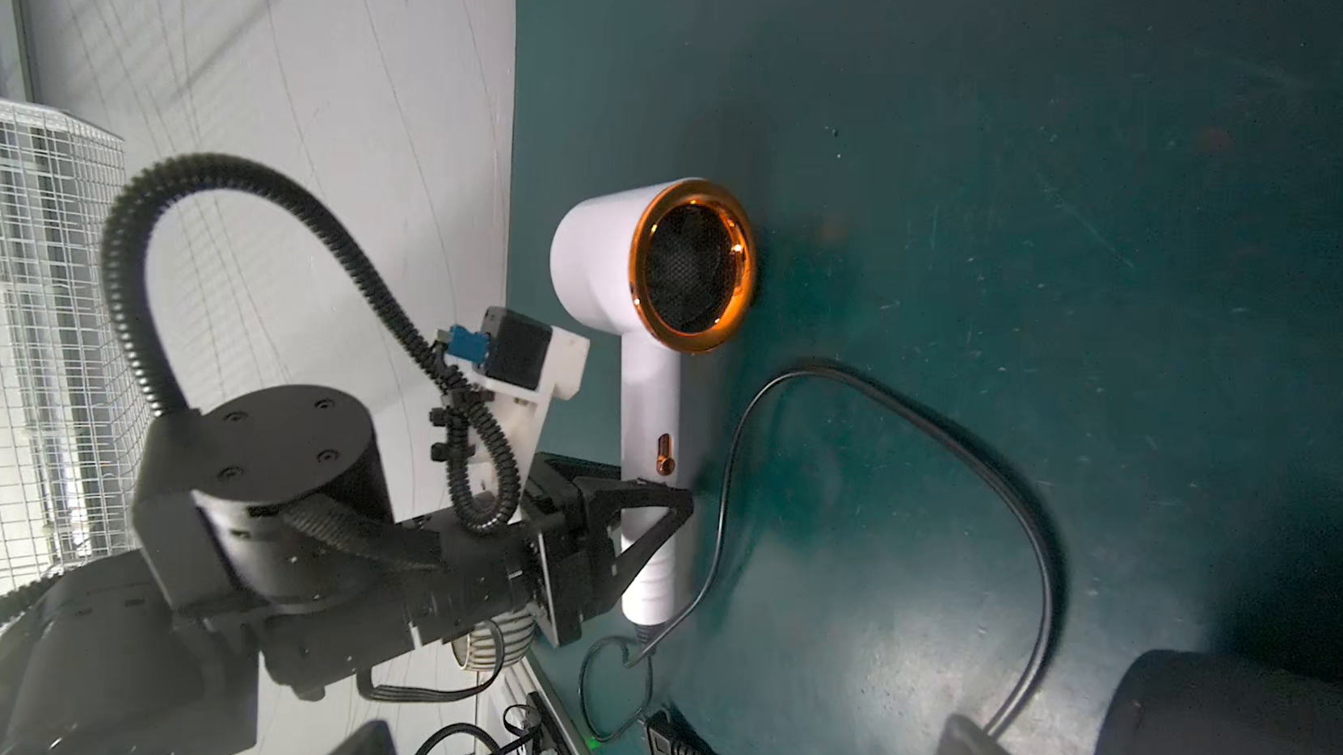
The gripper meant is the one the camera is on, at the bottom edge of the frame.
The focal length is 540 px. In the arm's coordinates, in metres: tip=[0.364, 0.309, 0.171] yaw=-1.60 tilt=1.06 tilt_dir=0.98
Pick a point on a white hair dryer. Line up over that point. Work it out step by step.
White hair dryer: at (646, 304)
Going straight down, the gripper lands at: (1055, 616)
Offset right in the picture ≈ -0.125 m
Offset up in the picture ≈ 0.110 m
Picture right, in the arm's axes = (cos(yaw), sin(yaw)) = (cos(-1.60), sin(-1.60)) = (-0.029, -1.000)
Picture up, in the arm's axes = (-sin(yaw), cos(yaw)) = (1.000, -0.029)
Move = offset right × picture right + offset up × picture up = -0.125 × (-0.029, -1.000) + 0.110 × (1.000, -0.029) = (0.114, 0.122) m
New position = tip + move = (0.364, 0.309) + (0.114, 0.122) = (0.478, 0.431) m
Length of the move = √(0.114² + 0.122²) = 0.167 m
Lined up to begin with (within 0.02 m)? 0.167 ≥ 0.02, so no
